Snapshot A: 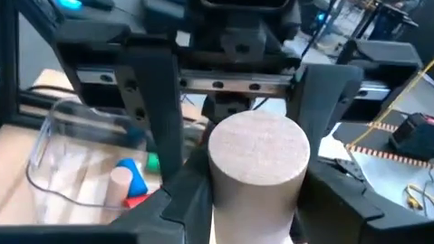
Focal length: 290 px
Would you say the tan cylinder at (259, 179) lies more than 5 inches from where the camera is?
No.
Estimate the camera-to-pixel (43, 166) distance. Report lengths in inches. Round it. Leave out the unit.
18
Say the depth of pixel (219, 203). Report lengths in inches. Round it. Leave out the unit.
4
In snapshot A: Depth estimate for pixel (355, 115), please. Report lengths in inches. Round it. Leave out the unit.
7
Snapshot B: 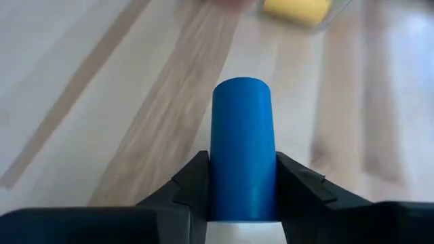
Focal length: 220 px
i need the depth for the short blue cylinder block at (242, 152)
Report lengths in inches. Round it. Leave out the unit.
3
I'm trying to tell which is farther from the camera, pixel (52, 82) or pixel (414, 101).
pixel (414, 101)
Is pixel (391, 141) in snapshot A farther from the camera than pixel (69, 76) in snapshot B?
Yes.
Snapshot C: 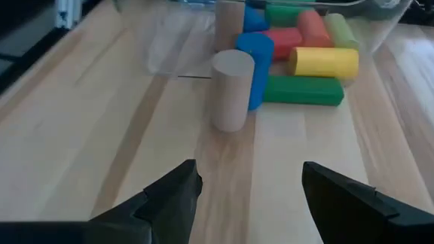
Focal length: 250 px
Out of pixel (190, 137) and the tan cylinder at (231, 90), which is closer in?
tan cylinder at (231, 90)
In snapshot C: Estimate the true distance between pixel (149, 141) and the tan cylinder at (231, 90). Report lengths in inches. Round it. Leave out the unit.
3
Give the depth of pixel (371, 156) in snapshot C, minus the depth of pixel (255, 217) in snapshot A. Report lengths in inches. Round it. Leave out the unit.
4
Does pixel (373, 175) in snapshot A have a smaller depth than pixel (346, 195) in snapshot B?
No.
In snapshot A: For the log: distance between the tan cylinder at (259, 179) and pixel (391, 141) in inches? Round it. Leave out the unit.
135
